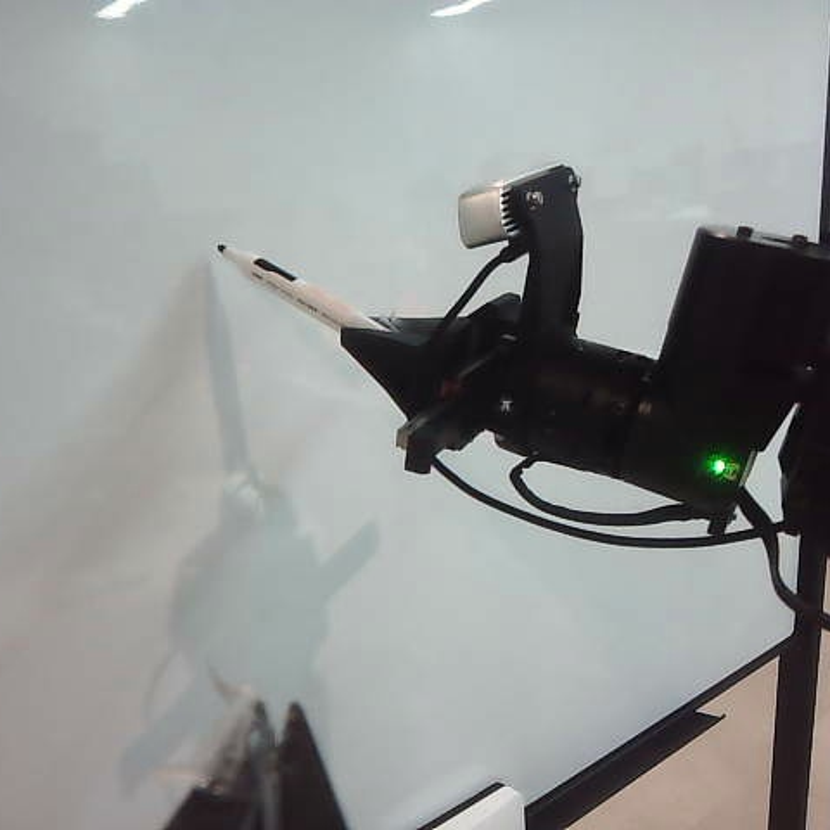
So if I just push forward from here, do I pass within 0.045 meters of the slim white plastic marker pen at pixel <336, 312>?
No
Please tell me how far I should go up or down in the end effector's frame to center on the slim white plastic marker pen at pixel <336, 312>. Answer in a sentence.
The up/down offset of the slim white plastic marker pen at pixel <336, 312> from the tool axis, in the tool frame, is 0.075 meters down.
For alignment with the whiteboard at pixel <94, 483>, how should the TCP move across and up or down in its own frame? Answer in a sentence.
To center the whiteboard at pixel <94, 483> on the tool axis, the gripper moves 0.143 meters left and 0.179 meters down.
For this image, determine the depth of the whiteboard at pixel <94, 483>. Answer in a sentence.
The camera is separated from the whiteboard at pixel <94, 483> by 0.462 meters.
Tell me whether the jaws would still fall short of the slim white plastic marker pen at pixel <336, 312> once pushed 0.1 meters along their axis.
Yes
